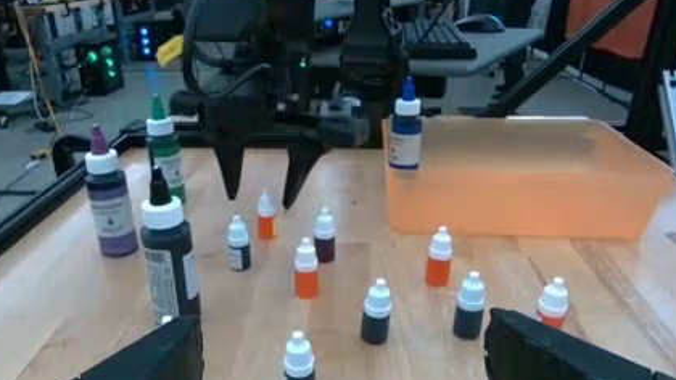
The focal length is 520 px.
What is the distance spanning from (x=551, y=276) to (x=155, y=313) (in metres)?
0.32

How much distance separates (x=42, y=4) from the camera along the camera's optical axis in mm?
3418

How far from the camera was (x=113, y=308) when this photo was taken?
39.3 centimetres

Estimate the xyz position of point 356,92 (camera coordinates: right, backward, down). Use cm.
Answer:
(2.2, -71.7, -12.9)

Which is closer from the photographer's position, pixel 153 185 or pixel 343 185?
pixel 153 185

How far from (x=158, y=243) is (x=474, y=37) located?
1.13 m

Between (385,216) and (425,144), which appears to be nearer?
(385,216)

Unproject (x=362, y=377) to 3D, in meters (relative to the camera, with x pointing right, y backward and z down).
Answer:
(0.016, -0.330, 0.121)

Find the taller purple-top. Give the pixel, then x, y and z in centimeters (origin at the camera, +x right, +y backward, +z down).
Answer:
(108, 195), at (-20.3, -44.5, 0.5)

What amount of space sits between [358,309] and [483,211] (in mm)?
172

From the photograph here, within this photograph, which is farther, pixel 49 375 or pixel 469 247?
pixel 469 247

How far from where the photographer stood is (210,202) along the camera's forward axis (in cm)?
58.5

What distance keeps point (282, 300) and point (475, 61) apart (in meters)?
0.75

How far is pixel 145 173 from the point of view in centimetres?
65.9

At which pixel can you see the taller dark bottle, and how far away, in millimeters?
[166, 253], 346 millimeters

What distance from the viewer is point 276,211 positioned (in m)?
0.52

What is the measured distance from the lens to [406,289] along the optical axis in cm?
42.7

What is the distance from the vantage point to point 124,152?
727mm

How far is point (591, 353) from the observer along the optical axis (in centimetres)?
8.3
